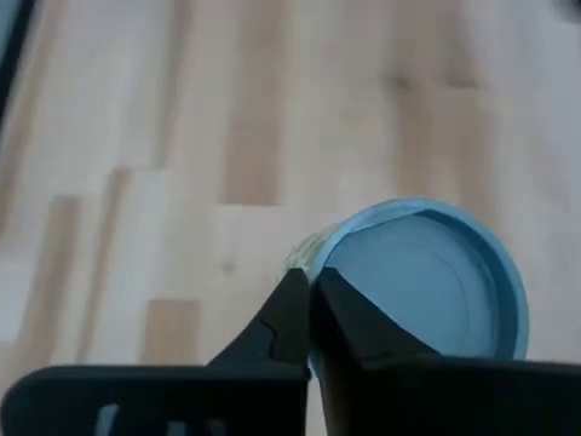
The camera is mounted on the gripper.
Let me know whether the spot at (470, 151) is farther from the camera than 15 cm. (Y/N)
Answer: Y.
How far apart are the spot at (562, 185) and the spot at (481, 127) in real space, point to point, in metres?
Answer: 0.072 m.
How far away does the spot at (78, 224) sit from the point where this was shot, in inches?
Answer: 10.7 in.
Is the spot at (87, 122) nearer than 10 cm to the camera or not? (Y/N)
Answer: N.
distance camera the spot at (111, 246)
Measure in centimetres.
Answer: 26.9 cm.
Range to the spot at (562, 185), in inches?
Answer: 12.0 in.
